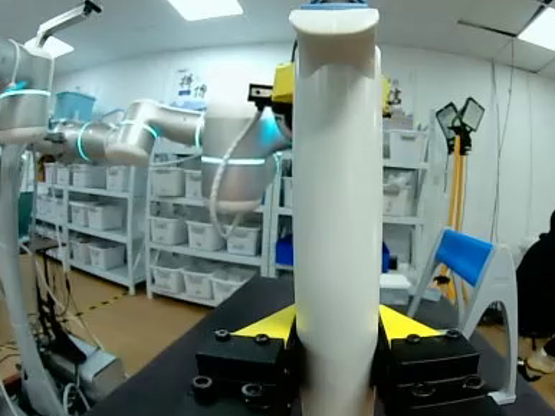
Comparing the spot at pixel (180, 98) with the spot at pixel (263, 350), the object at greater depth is the spot at pixel (180, 98).
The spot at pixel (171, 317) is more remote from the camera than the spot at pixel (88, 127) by 147 centimetres.
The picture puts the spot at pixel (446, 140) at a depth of 222 centimetres.
